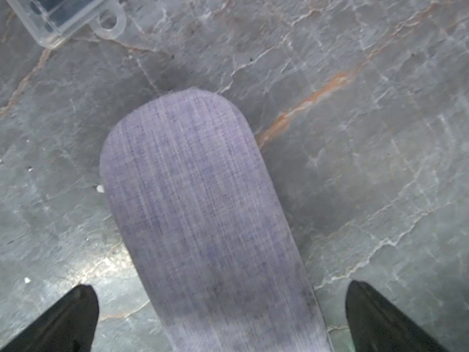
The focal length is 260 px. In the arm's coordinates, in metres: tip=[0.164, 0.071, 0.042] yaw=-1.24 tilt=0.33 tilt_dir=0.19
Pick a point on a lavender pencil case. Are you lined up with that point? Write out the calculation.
Lavender pencil case: at (200, 198)
Spot straight below the gripper: (223, 295)
Offset right in the image ≈ -0.009 m
Offset up in the image ≈ 0.034 m
Image right, in the arm's axes = (cos(yaw), sin(yaw)) = (cos(-1.24), sin(-1.24)) = (0.325, -0.946)
Image up, in the arm's axes = (-sin(yaw), cos(yaw)) = (0.946, 0.325)
Move = offset right × image right + offset up × image up = -0.009 × (0.325, -0.946) + 0.034 × (0.946, 0.325) = (0.029, 0.020) m
New position = tip + move = (0.164, 0.071) + (0.029, 0.020) = (0.193, 0.091) m
Distance to move = √(0.029² + 0.020²) = 0.035 m
Lined up (within 0.02 m)? 0.035 ≥ 0.02, so no
